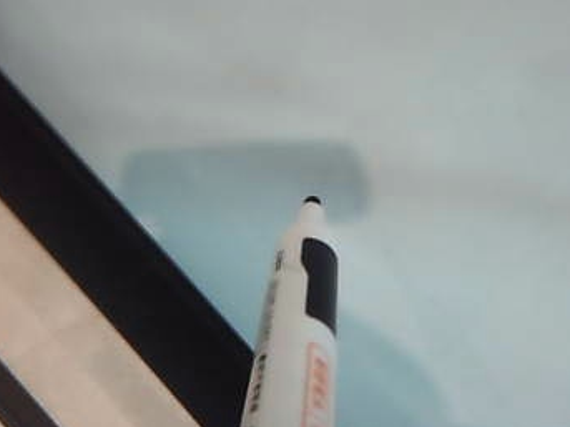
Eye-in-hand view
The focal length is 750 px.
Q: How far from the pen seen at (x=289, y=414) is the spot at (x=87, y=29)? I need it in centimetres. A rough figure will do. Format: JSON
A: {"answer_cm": 20}
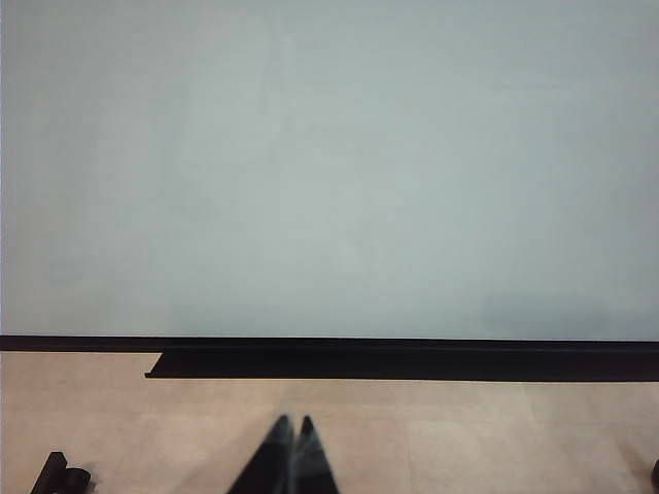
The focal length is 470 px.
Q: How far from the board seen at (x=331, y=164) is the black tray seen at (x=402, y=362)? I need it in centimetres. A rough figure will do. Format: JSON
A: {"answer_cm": 23}
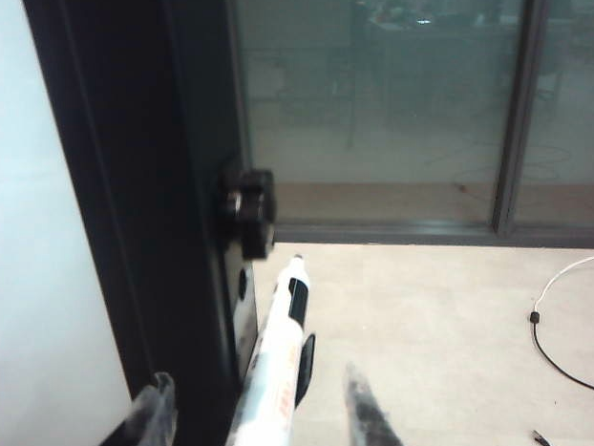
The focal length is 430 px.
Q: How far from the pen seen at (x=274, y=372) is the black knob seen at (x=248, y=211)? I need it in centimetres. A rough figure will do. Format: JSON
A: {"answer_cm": 5}
